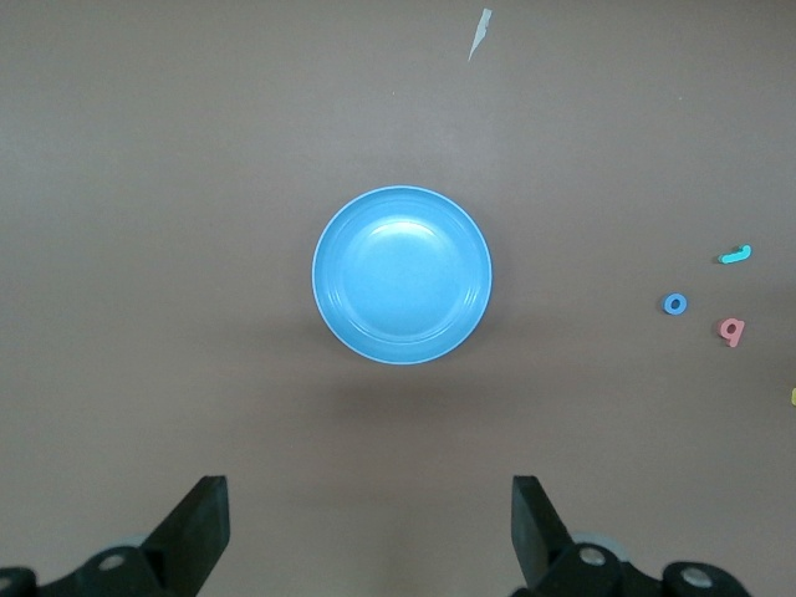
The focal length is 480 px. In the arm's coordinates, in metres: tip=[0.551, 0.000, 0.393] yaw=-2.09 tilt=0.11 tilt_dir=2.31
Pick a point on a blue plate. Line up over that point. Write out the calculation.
Blue plate: at (402, 266)
Where the gripper would land: (404, 291)
Gap right in the picture ~ -0.002 m
Gap up in the picture ~ 0.029 m
Picture right, in the arm's axes = (cos(yaw), sin(yaw)) = (cos(-2.09), sin(-2.09)) = (-0.496, -0.868)
Picture up, in the arm's axes = (-sin(yaw), cos(yaw)) = (0.868, -0.496)
Move = gap right * picture right + gap up * picture up = -0.002 * (-0.496, -0.868) + 0.029 * (0.868, -0.496) = (0.026, -0.013) m
Target = tip + move = (0.551, 0.000) + (0.026, -0.013) = (0.577, -0.013) m
Length of the move = sqrt(0.026**2 + (-0.013)**2) = 0.029 m
Already lined up (within 0.02 m)? 0.029 >= 0.02, so no
